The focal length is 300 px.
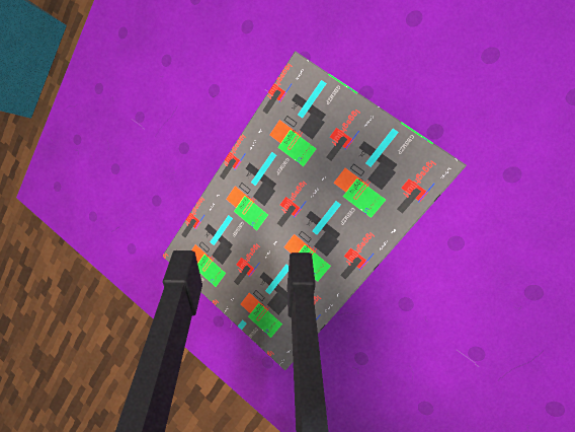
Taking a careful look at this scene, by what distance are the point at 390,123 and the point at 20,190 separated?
1.264 feet

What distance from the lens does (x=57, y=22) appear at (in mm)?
1046

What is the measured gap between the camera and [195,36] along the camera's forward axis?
0.848 feet

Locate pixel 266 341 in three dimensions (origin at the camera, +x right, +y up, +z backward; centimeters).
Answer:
(-1.5, -8.7, -20.4)

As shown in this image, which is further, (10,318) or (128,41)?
(10,318)

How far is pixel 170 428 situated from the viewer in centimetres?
104.5

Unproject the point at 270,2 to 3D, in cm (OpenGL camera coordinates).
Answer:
(-1.4, 16.8, -24.1)

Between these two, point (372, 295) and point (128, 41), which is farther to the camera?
point (128, 41)

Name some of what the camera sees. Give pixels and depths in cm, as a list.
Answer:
- box (308, 199): 19.2 cm

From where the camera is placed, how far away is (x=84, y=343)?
3.713 ft

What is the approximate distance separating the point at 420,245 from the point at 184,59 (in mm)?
249

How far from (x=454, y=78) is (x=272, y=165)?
0.137 metres

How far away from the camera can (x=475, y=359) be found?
214mm

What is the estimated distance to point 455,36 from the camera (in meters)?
0.210

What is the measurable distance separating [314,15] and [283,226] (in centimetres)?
16.4

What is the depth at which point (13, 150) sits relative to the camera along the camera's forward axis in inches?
46.44

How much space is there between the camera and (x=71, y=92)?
29.6 centimetres

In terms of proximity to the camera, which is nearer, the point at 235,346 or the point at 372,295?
the point at 372,295
